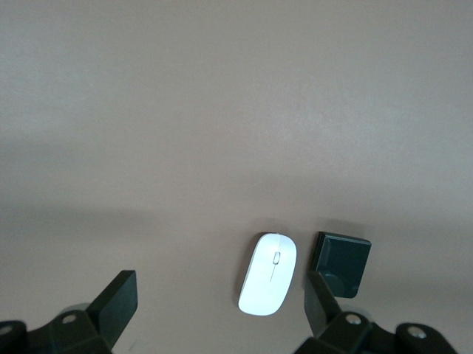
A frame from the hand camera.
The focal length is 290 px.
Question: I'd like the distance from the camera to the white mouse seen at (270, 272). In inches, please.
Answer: 13.7 in

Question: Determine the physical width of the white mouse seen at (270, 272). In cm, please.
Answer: 5.5 cm

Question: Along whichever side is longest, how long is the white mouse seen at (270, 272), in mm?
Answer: 108 mm

